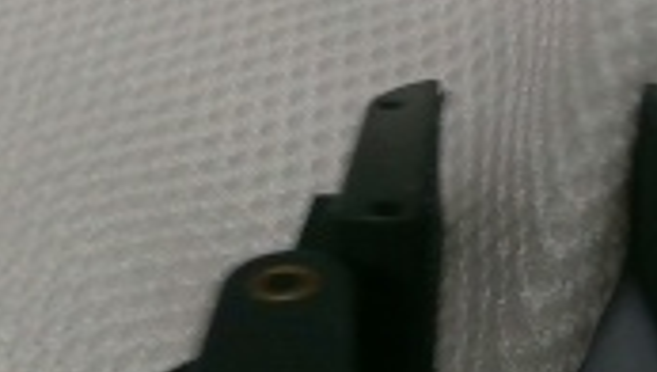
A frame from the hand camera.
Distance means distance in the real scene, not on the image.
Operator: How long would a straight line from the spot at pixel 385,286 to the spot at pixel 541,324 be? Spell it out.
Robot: Two centimetres
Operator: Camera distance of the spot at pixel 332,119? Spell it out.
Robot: Eleven centimetres
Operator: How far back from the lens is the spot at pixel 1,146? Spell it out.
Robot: Twelve centimetres
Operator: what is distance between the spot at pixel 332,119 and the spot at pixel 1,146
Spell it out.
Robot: Five centimetres
